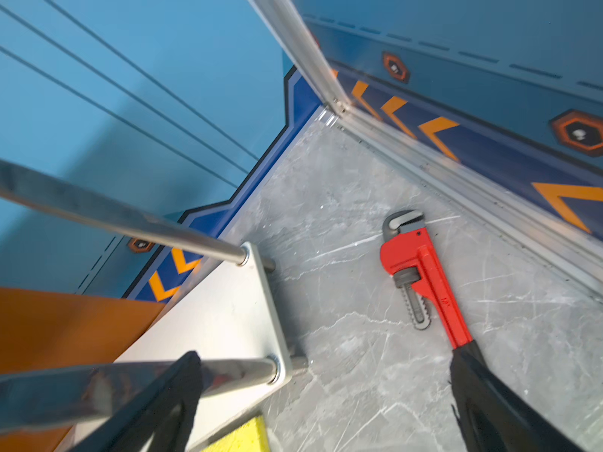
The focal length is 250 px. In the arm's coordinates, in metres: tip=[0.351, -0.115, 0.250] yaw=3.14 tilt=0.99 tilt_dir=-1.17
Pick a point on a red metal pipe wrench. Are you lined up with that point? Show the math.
Red metal pipe wrench: pixel (422, 266)
Where the gripper would land if lowered vertically: (438, 350)
Gap right in the picture: about 0.000 m
Gap up in the picture: about 0.084 m
Picture right, in the arm's axes = (cos(yaw), sin(yaw)) = (cos(3.14), sin(3.14)) = (-1.000, 0.002)
Picture up, in the arm's axes = (-sin(yaw), cos(yaw)) = (-0.002, -1.000)
Move = gap right * picture right + gap up * picture up = 0.000 * (-1.000, 0.002) + 0.084 * (-0.002, -1.000) = (0.000, -0.084) m
Goal = tip + move = (0.351, -0.115) + (0.000, -0.084) = (0.351, -0.199) m
Distance to move = sqrt(0.000^2 + (-0.084)^2) = 0.084 m
Lined up (within 0.02 m)? 0.084 >= 0.02, so no
